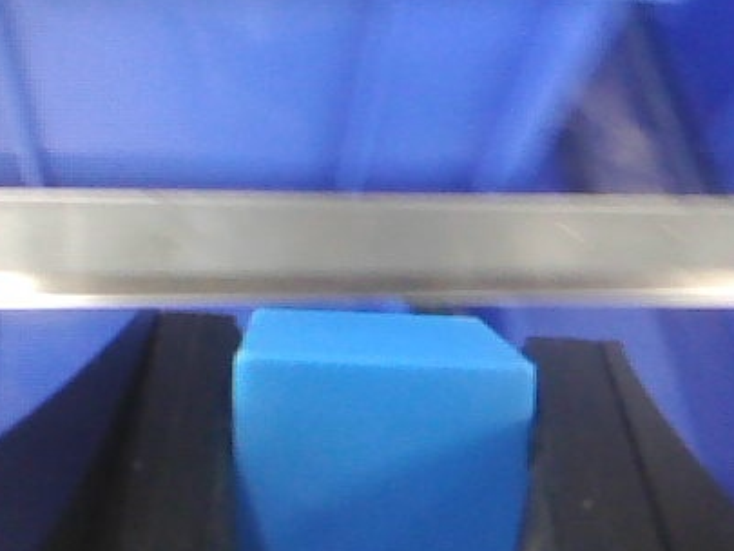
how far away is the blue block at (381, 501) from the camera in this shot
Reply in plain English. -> The depth is 107 millimeters.
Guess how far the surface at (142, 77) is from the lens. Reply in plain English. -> 346 millimeters.
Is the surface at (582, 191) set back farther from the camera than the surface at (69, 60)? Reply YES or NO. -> YES.
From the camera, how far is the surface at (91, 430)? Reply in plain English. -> Depth: 86 millimeters.
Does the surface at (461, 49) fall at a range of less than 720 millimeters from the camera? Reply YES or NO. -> YES.
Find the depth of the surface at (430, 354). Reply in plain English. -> I'd say 105 millimeters.
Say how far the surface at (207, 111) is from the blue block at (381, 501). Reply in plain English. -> 288 millimeters
